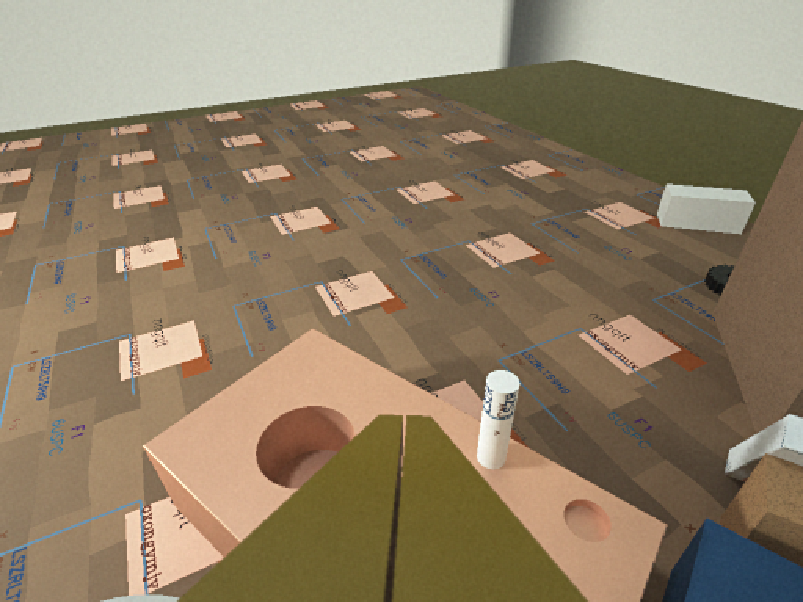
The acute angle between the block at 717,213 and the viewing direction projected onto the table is 75 degrees.
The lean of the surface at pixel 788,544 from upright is 0 degrees.
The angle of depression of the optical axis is 36 degrees.
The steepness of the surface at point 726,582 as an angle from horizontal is 0 degrees.
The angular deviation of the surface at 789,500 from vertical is 90 degrees.
